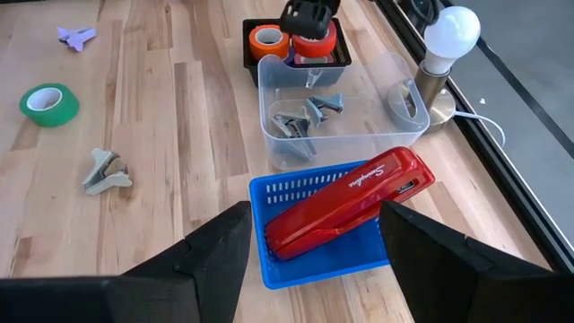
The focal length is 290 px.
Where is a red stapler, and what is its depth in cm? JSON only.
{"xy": [348, 202], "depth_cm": 26.1}
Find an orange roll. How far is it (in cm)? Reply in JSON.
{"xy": [267, 39], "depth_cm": 46.7}
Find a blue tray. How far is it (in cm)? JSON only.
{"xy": [296, 263], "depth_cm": 31.7}
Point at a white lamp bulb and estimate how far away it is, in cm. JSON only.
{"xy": [452, 32], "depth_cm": 32.7}
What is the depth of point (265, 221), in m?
0.34
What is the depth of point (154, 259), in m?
0.06
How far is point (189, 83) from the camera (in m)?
0.46
